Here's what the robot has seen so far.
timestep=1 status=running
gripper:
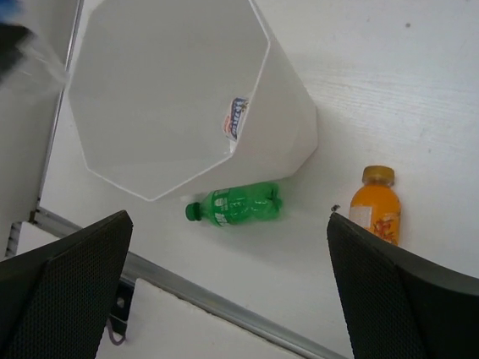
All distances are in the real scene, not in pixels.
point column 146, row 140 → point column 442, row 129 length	37.8 centimeters
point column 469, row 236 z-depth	41.2 centimeters
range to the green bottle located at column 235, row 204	50.4 centimeters
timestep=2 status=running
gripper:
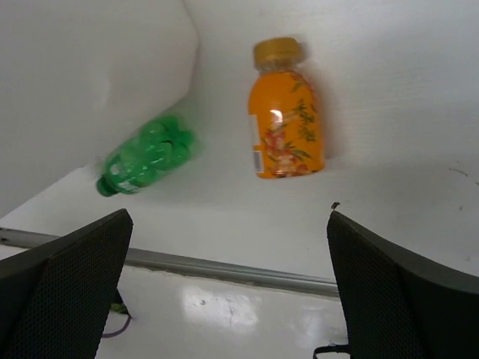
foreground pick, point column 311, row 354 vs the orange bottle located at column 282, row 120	the orange bottle located at column 282, row 120
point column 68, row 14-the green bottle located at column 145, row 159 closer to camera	point column 68, row 14
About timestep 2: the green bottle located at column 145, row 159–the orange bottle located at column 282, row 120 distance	17.6 centimeters
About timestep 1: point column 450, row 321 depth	6.1 centimeters
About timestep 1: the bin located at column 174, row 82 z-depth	41.9 centimeters
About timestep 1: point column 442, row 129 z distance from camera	43.1 centimeters
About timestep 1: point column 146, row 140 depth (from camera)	38.3 centimeters
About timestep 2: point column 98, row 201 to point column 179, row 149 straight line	23.7 centimeters
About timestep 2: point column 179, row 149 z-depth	36.4 centimeters
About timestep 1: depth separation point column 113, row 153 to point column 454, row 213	8.0 centimeters
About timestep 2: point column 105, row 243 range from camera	12.4 centimeters
